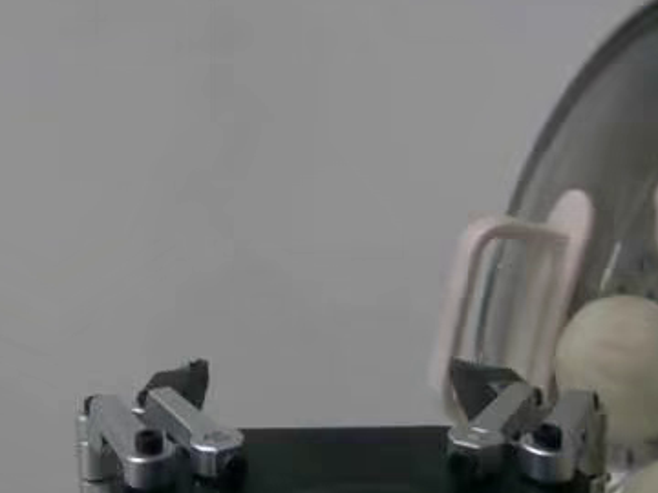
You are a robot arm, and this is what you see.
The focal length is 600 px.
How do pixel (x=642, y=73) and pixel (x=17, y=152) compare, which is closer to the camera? pixel (x=642, y=73)
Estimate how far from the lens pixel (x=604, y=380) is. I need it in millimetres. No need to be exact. around 311 mm
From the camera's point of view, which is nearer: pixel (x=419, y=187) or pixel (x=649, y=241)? pixel (x=649, y=241)
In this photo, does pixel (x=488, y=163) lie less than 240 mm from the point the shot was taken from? no
